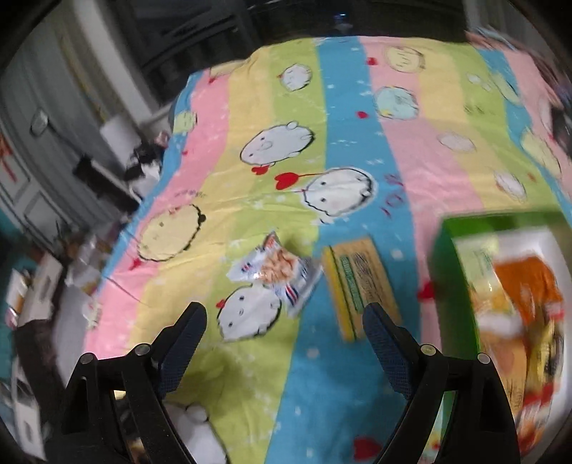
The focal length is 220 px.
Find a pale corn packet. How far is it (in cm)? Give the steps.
Position in the image: (292, 276)
Opposite edges: (248, 253), (311, 292)
Apparent span = √((311 − 248)² + (292 − 253)²) = 74 px
Physical span ≈ 7.4 cm
Depth = focal length × physical span ÷ apparent span = 220 × 7.4 ÷ 74 = 22.0 cm
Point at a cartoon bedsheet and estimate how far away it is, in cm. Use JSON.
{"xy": [320, 142], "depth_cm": 38.9}
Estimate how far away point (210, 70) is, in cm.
48.6
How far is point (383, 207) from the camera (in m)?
0.258
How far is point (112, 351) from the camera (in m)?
0.232
